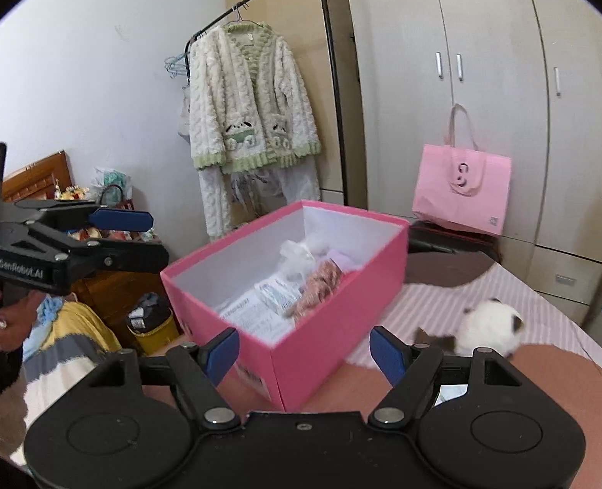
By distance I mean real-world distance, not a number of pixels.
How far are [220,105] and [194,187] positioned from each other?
2.492 ft

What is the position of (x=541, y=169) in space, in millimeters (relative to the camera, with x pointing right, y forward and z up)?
(794, 684, 272)

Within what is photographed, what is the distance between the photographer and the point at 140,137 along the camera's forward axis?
129.9 cm

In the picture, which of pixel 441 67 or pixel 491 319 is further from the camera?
pixel 441 67

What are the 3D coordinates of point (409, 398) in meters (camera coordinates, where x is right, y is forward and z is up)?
(0.027, 0.060, -0.038)

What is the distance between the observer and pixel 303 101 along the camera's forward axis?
1132 millimetres

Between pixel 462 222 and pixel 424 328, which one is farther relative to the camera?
pixel 462 222

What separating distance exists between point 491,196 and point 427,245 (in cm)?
26.7

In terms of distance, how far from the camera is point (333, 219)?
0.481 m

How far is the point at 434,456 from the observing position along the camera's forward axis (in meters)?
0.038

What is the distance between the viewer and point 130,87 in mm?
1154

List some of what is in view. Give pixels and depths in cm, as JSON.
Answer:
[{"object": "bed", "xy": [446, 304], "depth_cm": 38.2}]

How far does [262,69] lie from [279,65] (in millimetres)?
87

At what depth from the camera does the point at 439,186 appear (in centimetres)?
84.8

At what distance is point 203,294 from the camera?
15.02 inches

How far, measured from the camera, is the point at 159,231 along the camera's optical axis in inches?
59.51

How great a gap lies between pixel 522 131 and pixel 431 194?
0.412 m

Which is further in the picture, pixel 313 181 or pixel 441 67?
pixel 313 181
